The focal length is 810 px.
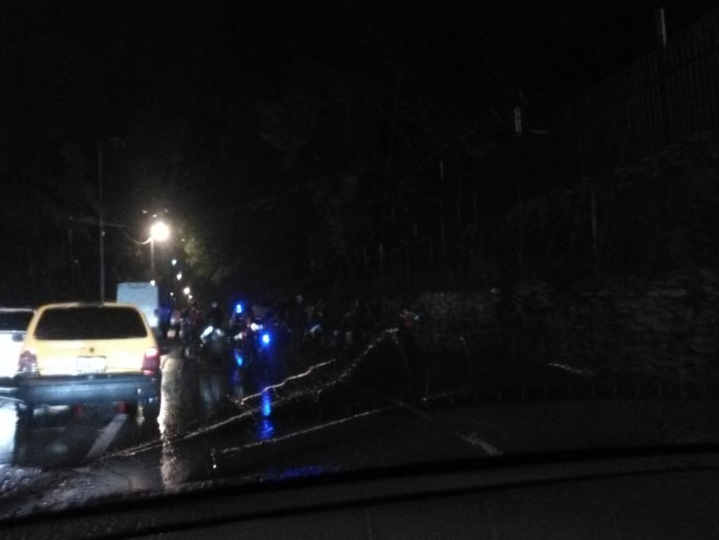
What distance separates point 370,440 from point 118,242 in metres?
35.2

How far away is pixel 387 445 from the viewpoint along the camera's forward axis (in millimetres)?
5818

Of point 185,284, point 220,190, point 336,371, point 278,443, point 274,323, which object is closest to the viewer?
point 278,443

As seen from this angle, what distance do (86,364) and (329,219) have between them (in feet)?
48.3

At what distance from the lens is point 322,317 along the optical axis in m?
21.6

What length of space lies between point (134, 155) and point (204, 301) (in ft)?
27.5

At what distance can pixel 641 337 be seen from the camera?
10081 millimetres

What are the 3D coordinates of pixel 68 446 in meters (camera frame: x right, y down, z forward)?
(-2.99, 1.82, 8.36)

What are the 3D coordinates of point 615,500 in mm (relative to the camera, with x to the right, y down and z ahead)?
(1289, 1161, 4108)

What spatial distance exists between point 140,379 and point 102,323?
2.88ft

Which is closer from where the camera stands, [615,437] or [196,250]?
[615,437]

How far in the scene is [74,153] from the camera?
32380 mm

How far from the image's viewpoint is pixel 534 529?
381cm

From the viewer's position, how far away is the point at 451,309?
16.9m

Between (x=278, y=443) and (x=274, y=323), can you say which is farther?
(x=274, y=323)

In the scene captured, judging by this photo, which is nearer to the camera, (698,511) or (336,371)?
(698,511)

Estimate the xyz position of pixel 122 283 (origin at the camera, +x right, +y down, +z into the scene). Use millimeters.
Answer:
(-9157, 532, 31344)

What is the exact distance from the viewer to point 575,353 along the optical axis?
11.8m

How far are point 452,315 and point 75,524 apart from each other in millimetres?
13229

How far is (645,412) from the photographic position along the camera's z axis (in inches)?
253

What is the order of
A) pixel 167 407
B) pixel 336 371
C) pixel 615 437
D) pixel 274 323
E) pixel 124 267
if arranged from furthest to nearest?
pixel 124 267
pixel 274 323
pixel 336 371
pixel 167 407
pixel 615 437

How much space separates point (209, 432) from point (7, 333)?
4250 mm

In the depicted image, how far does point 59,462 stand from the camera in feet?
23.9
